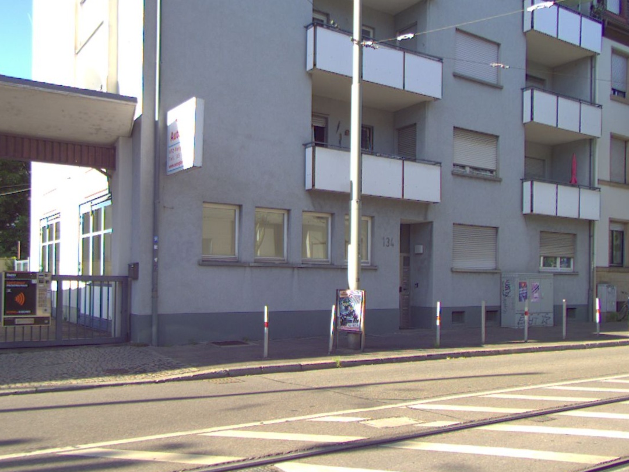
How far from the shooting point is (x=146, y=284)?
38.8 feet

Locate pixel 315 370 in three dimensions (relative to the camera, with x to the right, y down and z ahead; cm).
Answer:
(0, 223, 991)

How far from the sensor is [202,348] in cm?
1132

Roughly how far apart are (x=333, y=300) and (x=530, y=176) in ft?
43.9

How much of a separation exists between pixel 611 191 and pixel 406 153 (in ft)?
37.4

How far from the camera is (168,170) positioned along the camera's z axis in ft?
39.9

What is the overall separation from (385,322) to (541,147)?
436 inches

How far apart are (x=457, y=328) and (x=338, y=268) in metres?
3.95

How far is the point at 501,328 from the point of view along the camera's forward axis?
56.4 ft

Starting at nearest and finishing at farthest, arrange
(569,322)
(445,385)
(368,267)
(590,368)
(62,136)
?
(445,385)
(590,368)
(62,136)
(368,267)
(569,322)

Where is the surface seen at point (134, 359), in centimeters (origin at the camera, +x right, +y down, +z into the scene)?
(-321, 211, 985)

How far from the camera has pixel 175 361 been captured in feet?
32.0

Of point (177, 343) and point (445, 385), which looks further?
point (177, 343)

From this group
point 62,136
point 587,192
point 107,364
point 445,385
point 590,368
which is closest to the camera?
point 445,385

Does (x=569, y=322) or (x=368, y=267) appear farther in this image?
(x=569, y=322)

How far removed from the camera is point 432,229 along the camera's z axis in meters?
17.5

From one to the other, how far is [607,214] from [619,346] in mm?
10320

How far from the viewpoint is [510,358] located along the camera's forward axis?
12.2 metres

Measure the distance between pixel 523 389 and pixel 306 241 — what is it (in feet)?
38.1

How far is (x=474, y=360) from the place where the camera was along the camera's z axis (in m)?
11.6

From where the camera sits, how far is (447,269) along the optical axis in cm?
1784

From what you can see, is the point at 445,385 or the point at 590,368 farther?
the point at 590,368

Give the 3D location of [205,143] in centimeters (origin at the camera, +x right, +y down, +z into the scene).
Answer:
(-248, -202, 1291)
